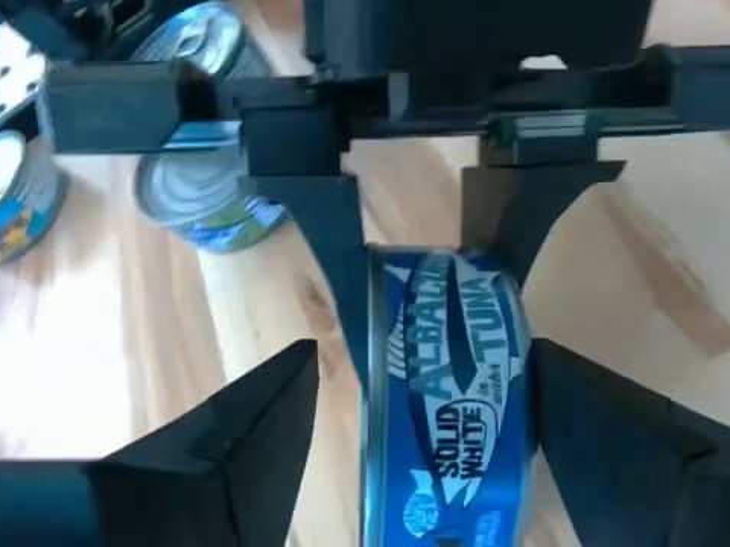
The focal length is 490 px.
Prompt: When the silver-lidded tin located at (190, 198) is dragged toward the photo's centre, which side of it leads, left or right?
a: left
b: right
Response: b

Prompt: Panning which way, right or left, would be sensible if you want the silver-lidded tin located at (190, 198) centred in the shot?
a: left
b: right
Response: a

